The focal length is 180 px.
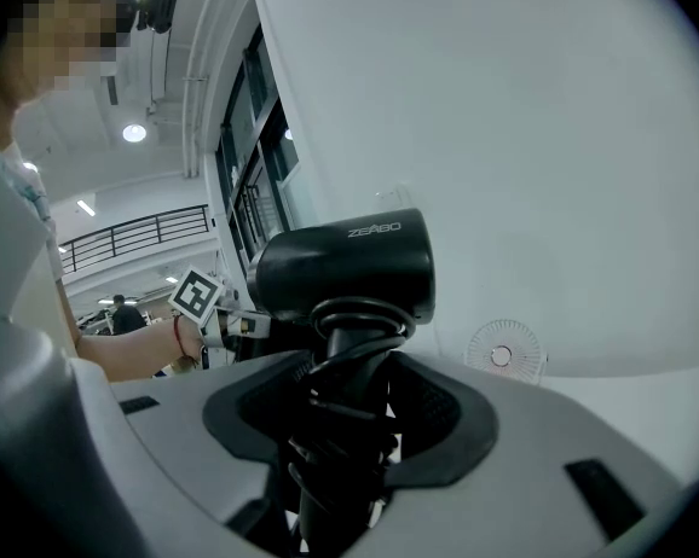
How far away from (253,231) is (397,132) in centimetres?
240.7

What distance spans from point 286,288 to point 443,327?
1.884ft

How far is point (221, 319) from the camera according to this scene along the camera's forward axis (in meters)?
0.23

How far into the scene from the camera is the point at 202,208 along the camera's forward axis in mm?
3862

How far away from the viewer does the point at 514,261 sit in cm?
34.7

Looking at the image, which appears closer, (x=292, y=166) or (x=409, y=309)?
(x=409, y=309)

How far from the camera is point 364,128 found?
0.50m

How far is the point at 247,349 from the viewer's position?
0.27 meters

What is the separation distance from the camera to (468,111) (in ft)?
0.95

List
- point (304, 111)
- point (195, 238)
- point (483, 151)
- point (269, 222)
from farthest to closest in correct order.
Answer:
point (195, 238) > point (269, 222) > point (304, 111) > point (483, 151)

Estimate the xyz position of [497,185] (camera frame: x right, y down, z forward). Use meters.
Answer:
(0.344, -0.211, 0.319)

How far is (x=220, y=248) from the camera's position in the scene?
340.7 cm

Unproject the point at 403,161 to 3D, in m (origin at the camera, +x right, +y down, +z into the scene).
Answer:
(0.158, -0.344, 0.459)

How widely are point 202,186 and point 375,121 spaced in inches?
220.12

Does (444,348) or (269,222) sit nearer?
(444,348)

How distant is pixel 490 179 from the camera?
1.068ft

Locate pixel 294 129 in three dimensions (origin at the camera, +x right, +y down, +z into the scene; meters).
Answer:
(-0.277, -0.733, 0.716)

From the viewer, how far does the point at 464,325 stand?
19.20 inches

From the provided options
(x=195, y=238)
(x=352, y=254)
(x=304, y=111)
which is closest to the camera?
(x=352, y=254)

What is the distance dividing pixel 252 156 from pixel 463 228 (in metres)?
2.41

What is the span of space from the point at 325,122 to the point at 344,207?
373 mm

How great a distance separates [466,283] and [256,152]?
240.9 centimetres

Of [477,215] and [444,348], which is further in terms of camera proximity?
[444,348]
